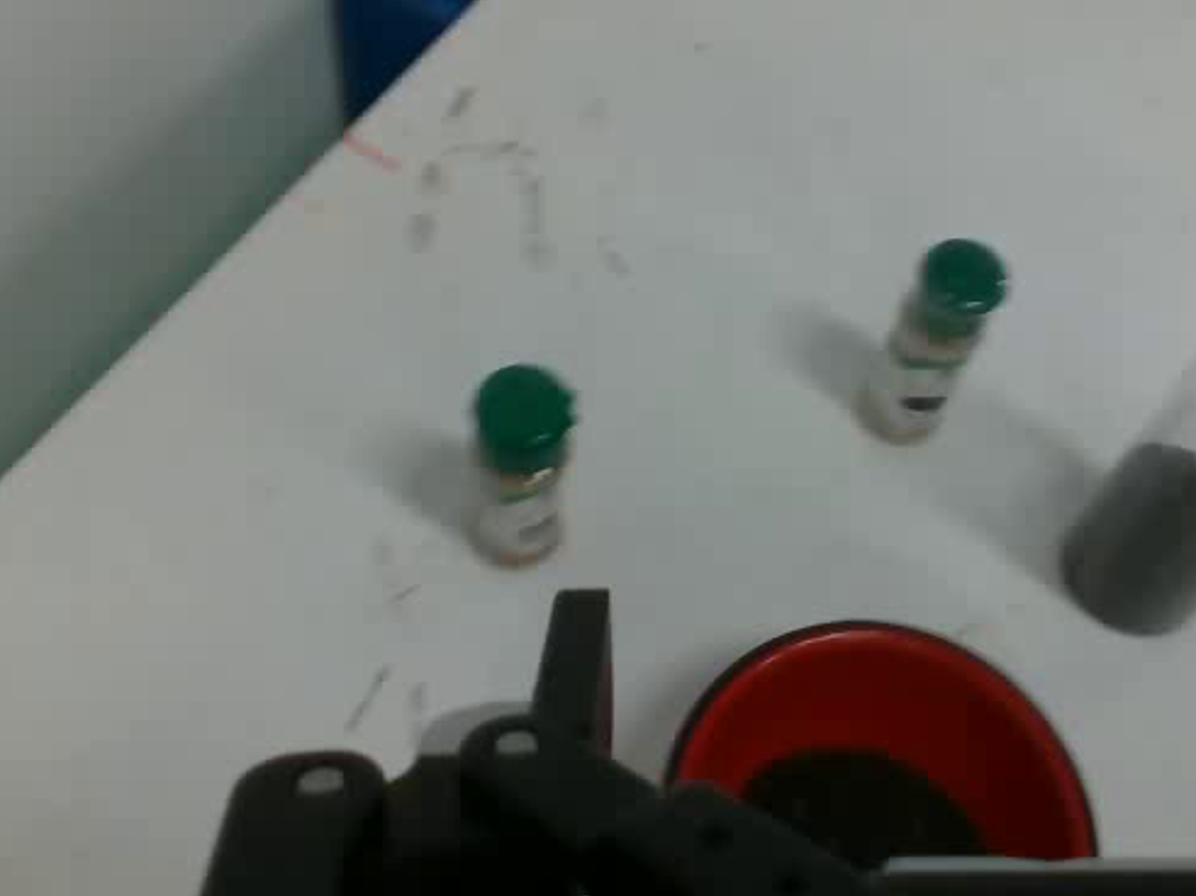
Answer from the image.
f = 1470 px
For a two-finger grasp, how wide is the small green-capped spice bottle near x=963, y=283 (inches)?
1.3in
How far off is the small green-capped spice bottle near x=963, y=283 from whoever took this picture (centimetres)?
58.0cm
